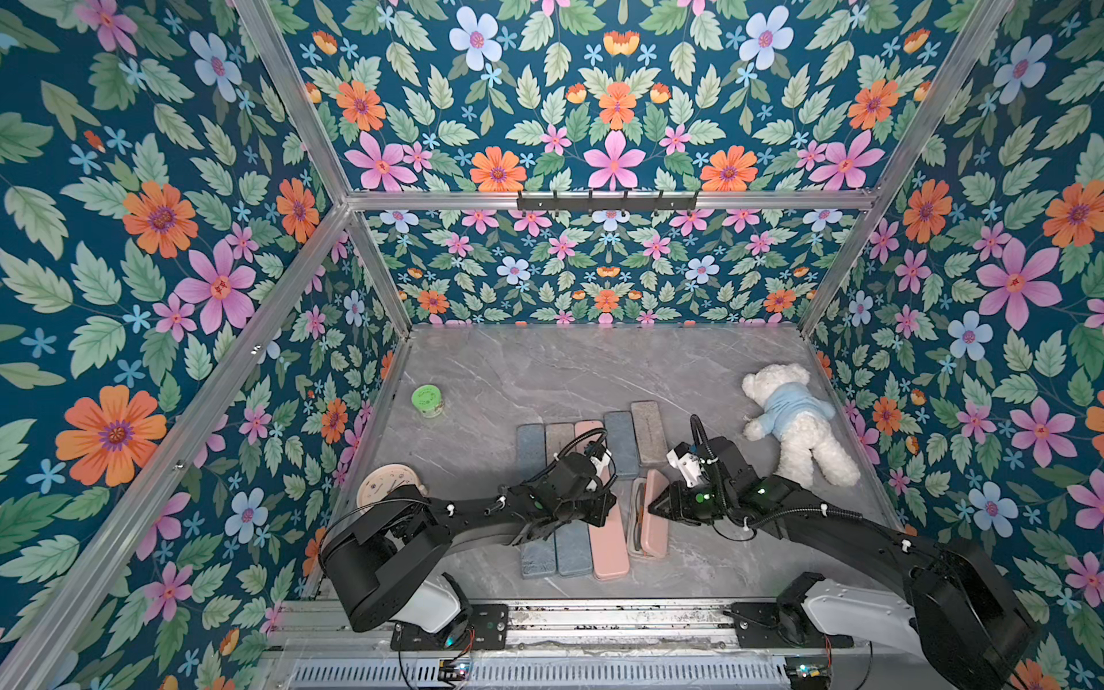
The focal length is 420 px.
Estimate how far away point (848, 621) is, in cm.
56.8
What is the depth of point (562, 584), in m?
0.799
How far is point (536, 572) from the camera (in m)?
0.785
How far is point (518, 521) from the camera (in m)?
0.595
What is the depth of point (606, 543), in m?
0.817
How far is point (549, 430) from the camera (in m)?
0.970
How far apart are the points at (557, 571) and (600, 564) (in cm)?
8.1
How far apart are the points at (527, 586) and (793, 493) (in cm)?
50.9
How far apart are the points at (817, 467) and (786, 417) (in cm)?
12.9
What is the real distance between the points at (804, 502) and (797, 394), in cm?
42.2
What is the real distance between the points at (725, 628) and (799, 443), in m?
0.396
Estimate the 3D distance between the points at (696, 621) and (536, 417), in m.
0.536
